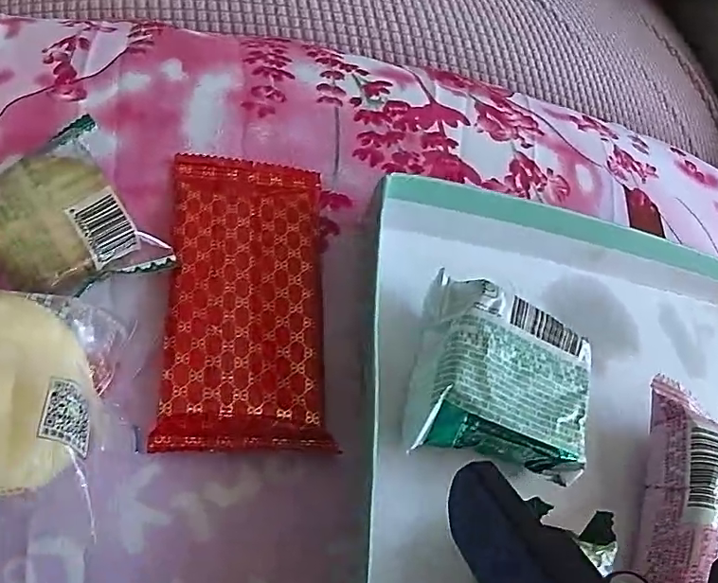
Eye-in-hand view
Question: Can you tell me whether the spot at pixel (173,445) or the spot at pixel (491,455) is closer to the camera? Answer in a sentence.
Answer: Of the spot at pixel (491,455) and the spot at pixel (173,445), the one nearer the lens is the spot at pixel (173,445).

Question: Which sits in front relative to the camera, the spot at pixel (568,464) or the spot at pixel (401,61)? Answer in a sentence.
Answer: From the camera's viewpoint, the closer of the spot at pixel (568,464) and the spot at pixel (401,61) is the spot at pixel (568,464).

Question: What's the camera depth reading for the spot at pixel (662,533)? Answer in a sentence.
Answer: The camera depth at the spot at pixel (662,533) is 18.4 cm.

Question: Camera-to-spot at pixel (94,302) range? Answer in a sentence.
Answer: From where the picture was taken, the spot at pixel (94,302) is about 18.6 cm away.

